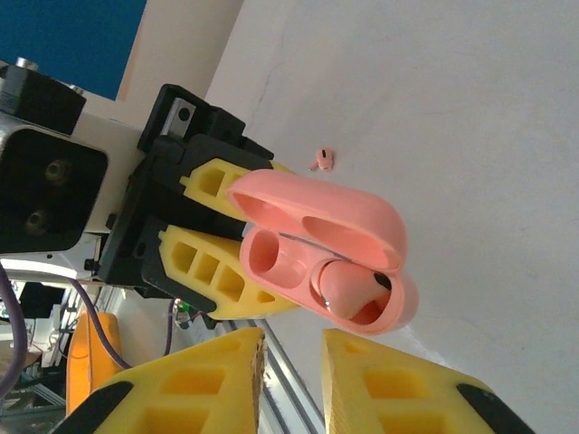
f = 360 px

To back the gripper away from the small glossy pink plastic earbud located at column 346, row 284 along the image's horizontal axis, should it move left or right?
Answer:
left
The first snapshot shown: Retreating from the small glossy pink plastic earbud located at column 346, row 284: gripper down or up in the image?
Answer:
down
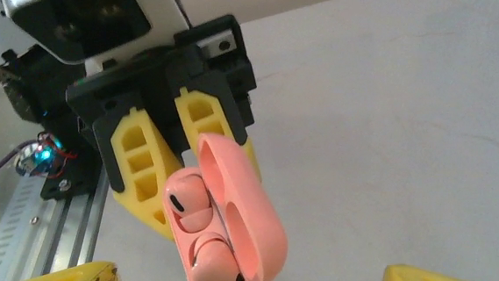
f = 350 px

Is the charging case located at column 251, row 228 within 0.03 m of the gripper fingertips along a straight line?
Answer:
yep
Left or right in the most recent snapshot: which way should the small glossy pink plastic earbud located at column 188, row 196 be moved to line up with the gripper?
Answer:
right
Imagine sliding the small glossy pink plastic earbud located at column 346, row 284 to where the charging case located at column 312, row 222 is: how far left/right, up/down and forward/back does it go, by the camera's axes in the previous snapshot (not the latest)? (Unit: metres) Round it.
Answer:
left 0.01, up 0.02 and forward 0.00
